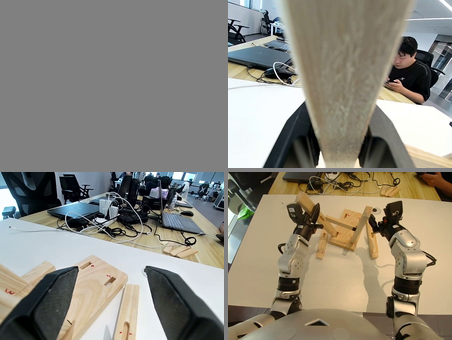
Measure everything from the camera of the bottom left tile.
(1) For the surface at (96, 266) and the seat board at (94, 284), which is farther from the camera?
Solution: The surface at (96, 266).
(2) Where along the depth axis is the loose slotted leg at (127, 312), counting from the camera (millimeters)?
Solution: About 212 millimeters.
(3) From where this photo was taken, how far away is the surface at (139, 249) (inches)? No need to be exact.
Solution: About 17 inches.
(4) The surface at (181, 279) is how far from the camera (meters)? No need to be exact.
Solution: About 0.07 meters.
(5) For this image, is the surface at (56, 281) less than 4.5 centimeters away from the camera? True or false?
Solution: False.
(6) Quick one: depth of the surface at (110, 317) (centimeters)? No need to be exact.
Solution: About 22 centimeters.
